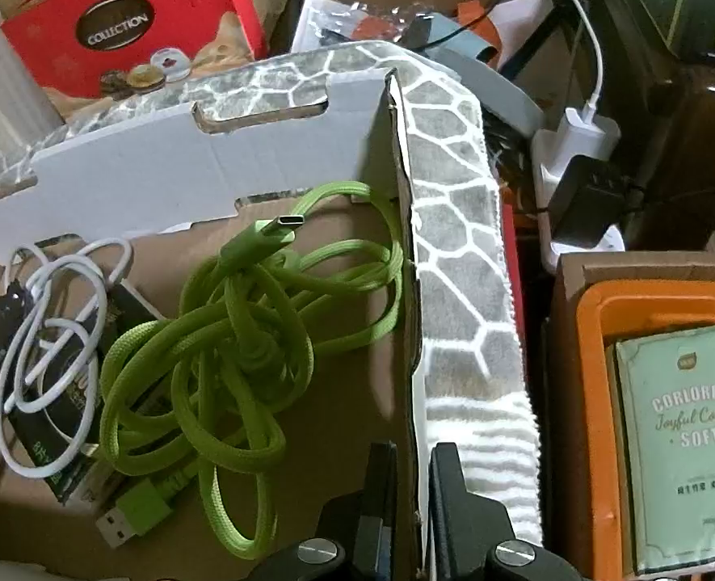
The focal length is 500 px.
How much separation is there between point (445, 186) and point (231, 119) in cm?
10.1

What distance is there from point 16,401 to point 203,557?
9.2 cm

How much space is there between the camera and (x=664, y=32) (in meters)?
0.296

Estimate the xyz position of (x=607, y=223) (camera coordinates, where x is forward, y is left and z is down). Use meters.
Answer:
(0.362, -0.199, -0.057)

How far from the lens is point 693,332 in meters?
0.218

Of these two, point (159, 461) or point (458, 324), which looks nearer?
point (159, 461)

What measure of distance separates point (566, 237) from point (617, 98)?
0.484 ft

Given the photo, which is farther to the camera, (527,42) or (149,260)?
(527,42)

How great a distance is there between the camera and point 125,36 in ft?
1.807

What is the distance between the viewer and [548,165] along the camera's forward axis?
0.429 metres

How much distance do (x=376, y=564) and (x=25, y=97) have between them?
2.854 feet

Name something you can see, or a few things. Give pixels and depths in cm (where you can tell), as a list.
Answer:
- shallow cardboard box (308, 436): 16.3 cm
- pale green pack (701, 445): 18.6 cm
- green braided cable (253, 322)
- white cable (43, 347)

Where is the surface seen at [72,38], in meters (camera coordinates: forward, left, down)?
(0.533, 0.395, -0.346)

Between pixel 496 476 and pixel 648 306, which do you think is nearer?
pixel 496 476

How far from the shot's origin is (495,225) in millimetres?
214

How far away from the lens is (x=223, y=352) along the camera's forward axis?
131 millimetres

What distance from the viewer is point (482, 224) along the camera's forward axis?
21.3 centimetres

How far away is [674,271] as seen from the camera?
0.256m
